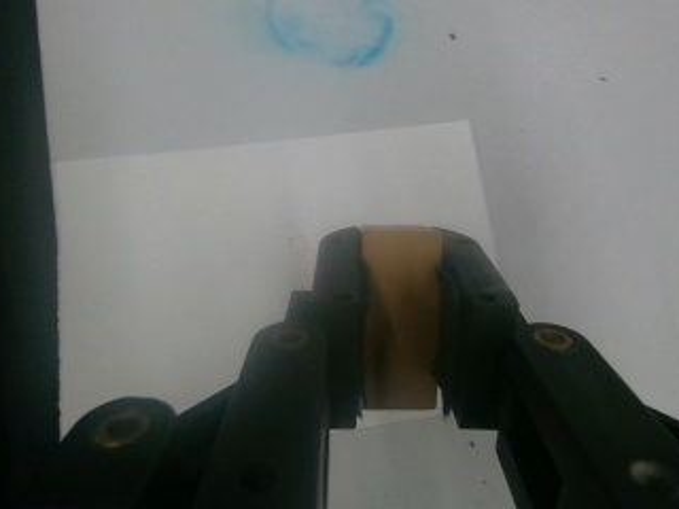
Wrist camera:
1. Work out how far the point at 145,225 is from the camera's viewpoint. Report lengths in centimeters. Return JSON.
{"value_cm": 16.0}
2. Between the paper at pixel 185,276 and the tan wooden block at pixel 399,319, what's the distance in centimeters? Return JSON.
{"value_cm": 9.1}
3. From the camera, how far is the paper at pixel 185,276 in centimeters? Return JSON.
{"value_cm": 15.8}
4. Compare the depth of the point at 298,251 and the tan wooden block at pixel 399,319. Which is farther? Return JSON.
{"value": "point at 298,251"}
5. Please tell me the depth of the point at 268,219 as seen from the camera. Report lengths in centimeters. Return JSON.
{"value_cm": 16.3}
6. Which one is more distant from the lens: the point at 315,317 or the point at 633,321? Return JSON.
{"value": "point at 633,321"}
7. i need the depth for the point at 389,202
Report lengths in centimeters. Return JSON.
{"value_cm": 16.7}
8. Could you tell me how far apart the point at 268,219 and the point at 389,202 really are in centimeters? Return JSON.
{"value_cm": 4.4}
